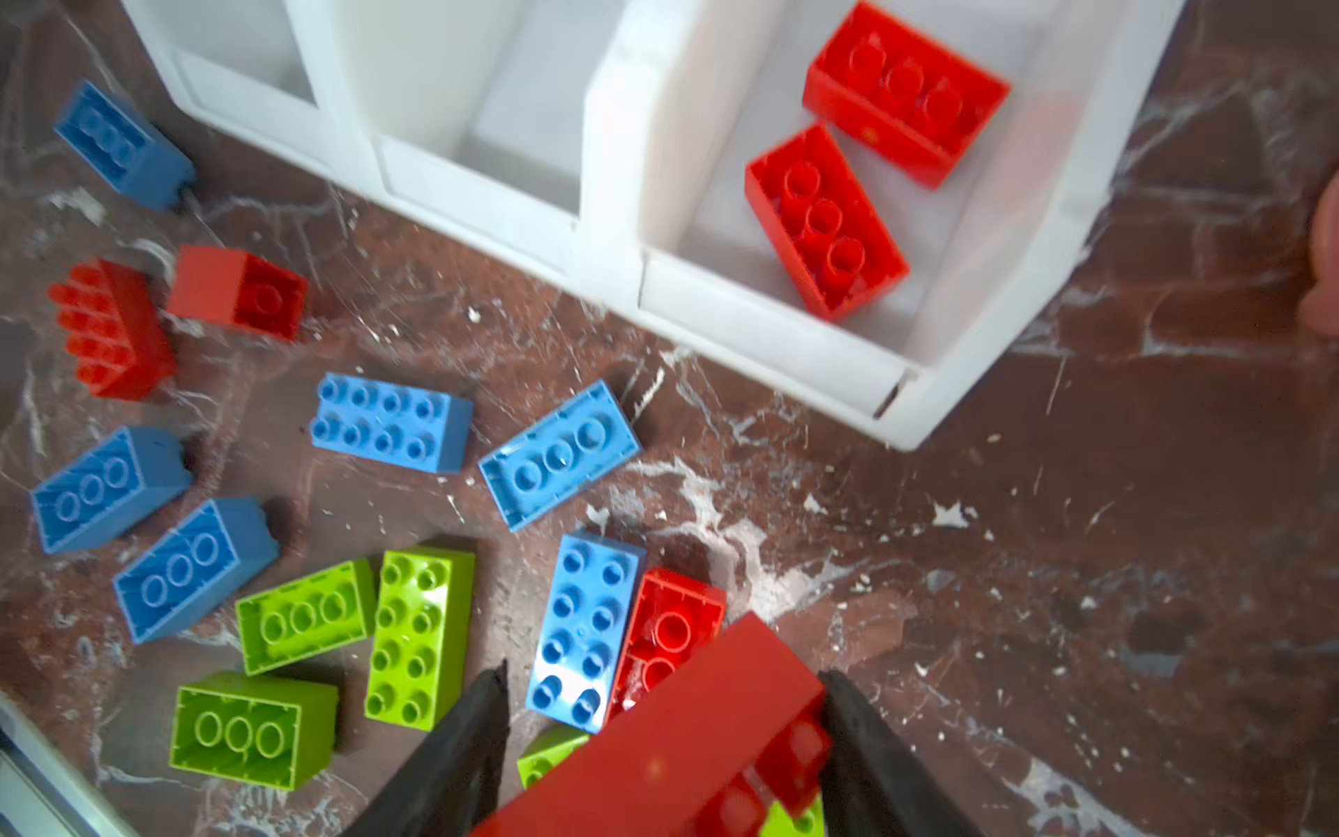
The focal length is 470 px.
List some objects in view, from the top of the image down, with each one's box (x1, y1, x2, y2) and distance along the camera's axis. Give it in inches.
- white compartment box: [123, 0, 1183, 448]; 5.5 in
- blue toy brick: [55, 81, 195, 211]; 9.8 in
- blue toy brick: [310, 374, 474, 474]; 7.9 in
- blue toy brick: [480, 381, 642, 532]; 7.7 in
- blue toy brick: [114, 499, 280, 644]; 8.4 in
- blue toy brick: [527, 531, 646, 734]; 7.1 in
- green toy brick: [365, 546, 475, 731]; 7.5 in
- green toy brick: [236, 560, 375, 674]; 8.4 in
- green toy brick: [170, 672, 338, 791]; 8.0 in

